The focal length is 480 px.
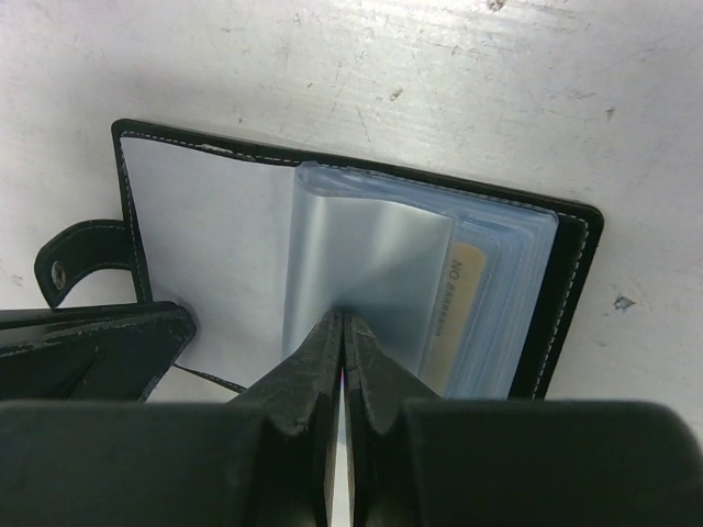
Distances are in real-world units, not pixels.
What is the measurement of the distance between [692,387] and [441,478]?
14.0 cm

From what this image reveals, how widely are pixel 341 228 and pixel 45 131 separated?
131 millimetres

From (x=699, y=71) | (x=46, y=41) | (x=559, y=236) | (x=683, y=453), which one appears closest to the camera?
(x=683, y=453)

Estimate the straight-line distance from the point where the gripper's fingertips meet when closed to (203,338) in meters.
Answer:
0.071

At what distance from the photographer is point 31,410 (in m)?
0.033

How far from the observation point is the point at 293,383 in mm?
87

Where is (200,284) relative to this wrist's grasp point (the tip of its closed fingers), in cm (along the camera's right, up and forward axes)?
(-5.4, 1.0, 3.0)

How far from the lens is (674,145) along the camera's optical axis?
4.48 inches

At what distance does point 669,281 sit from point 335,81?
0.107 meters

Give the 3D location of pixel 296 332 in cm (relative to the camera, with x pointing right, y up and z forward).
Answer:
(-1.9, -2.4, 16.7)

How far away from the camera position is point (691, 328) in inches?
5.05

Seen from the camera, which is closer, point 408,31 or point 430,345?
point 408,31

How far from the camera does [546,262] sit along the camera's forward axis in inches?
5.11

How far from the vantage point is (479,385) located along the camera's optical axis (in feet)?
0.487

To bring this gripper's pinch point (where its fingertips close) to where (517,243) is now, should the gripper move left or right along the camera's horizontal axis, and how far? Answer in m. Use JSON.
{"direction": "right", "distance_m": 0.048}

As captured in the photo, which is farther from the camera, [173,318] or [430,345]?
[173,318]

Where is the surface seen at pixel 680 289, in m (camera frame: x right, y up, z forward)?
(0.087, -0.007, 0.126)

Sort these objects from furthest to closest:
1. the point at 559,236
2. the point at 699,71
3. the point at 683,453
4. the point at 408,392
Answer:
1. the point at 559,236
2. the point at 699,71
3. the point at 408,392
4. the point at 683,453

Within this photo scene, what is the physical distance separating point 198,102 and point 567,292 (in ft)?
0.422

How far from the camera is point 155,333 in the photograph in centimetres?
17.1

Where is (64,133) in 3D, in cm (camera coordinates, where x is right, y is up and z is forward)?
(-11.1, 5.0, 18.2)

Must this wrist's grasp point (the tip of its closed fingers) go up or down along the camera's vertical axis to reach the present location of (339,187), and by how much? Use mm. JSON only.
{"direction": "up", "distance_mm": 41}

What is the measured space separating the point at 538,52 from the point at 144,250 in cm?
14.9

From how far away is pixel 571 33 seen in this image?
113mm

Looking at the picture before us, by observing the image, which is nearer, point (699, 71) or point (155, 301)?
point (699, 71)

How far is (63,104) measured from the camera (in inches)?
6.97

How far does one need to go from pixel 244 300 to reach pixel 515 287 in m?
0.095
